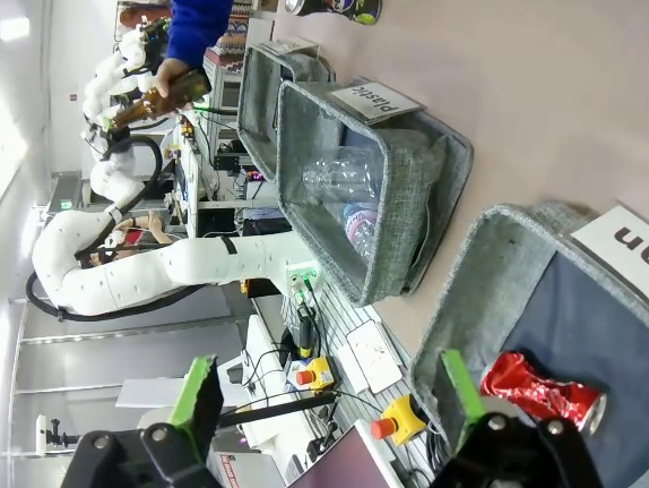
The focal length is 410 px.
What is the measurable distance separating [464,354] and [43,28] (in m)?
5.70

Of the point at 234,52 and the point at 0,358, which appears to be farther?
the point at 0,358

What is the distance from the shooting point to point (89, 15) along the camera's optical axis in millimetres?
3965

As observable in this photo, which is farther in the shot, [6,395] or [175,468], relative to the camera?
[6,395]

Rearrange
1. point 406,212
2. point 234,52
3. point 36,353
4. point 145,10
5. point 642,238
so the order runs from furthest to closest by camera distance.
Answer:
point 145,10, point 36,353, point 234,52, point 406,212, point 642,238

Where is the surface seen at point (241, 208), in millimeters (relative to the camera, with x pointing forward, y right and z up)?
(2809, -580, 245)

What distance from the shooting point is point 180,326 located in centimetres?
365.5

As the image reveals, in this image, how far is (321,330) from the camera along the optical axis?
3.486 feet

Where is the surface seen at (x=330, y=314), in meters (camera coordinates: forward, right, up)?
(1.008, 0.016, -0.174)

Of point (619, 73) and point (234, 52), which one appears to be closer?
point (619, 73)

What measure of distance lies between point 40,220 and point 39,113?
4.410 feet

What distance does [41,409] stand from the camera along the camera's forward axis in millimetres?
2425

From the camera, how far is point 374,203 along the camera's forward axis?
1.900 ft

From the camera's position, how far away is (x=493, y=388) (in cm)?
34.5

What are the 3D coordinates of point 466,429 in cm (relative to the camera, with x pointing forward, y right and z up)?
(10.0, 3.9, -5.1)

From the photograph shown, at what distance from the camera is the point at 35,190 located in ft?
12.81

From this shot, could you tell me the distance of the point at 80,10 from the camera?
3.88 metres

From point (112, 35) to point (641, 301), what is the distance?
5666 millimetres

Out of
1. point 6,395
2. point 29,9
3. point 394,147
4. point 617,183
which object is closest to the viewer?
point 617,183

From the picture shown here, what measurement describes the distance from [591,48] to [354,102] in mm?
289

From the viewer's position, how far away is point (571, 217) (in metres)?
0.27

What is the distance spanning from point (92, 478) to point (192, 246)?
0.88 meters

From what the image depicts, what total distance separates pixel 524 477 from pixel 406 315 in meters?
0.46
